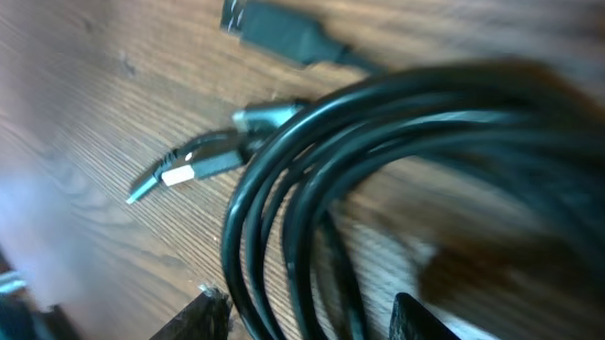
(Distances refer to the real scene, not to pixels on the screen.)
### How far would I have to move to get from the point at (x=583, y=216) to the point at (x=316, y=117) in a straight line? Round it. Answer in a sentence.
The distance from the point at (x=583, y=216) to the point at (x=316, y=117) is 6 centimeters.

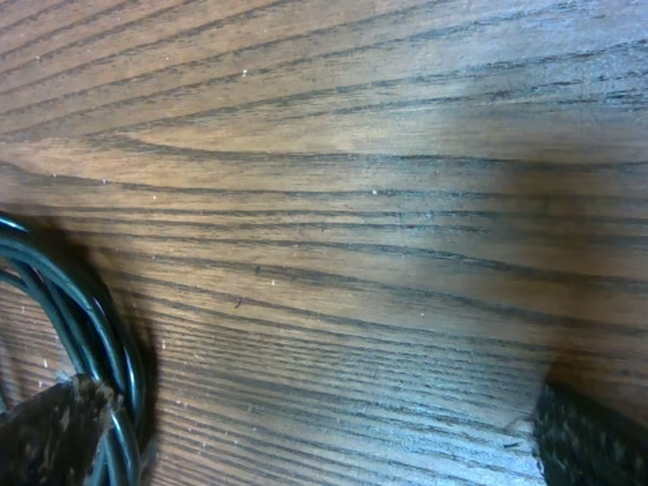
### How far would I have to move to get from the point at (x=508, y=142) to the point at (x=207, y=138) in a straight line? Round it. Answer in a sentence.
The distance from the point at (x=508, y=142) to the point at (x=207, y=138) is 8 centimeters.

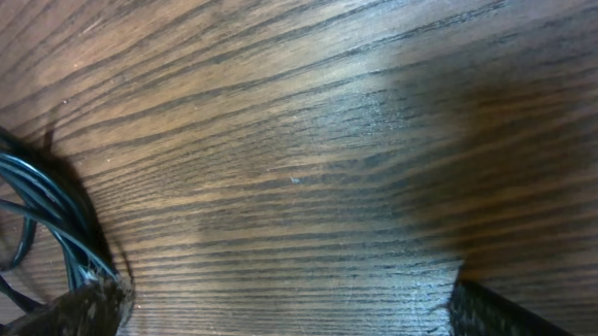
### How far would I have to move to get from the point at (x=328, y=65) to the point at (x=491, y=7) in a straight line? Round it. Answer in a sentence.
The distance from the point at (x=328, y=65) to the point at (x=491, y=7) is 4 centimeters.

